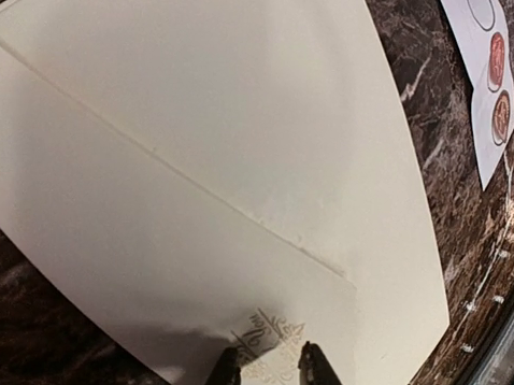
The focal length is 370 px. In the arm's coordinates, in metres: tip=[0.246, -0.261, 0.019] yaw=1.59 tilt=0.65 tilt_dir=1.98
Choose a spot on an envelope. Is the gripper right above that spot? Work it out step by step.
Envelope: pixel (172, 119)
Where the gripper would land: (256, 347)
Gap right in the image ≈ -0.020 m
Gap up in the image ≈ 0.065 m
Image right, in the arm's axes = (cos(yaw), sin(yaw)) = (cos(1.59), sin(1.59)) = (-0.019, 1.000)
Image up, in the arm's axes = (-sin(yaw), cos(yaw)) = (-1.000, -0.019)
Move = gap right × image right + gap up × image up = -0.020 × (-0.019, 1.000) + 0.065 × (-1.000, -0.019) = (-0.065, -0.021) m
New position = tip + move = (0.246, -0.261) + (-0.065, -0.021) = (0.181, -0.282) m
Distance to move = √((-0.065)² + (-0.021)²) = 0.068 m
Lined up (within 0.02 m)? 0.068 ≥ 0.02, so no
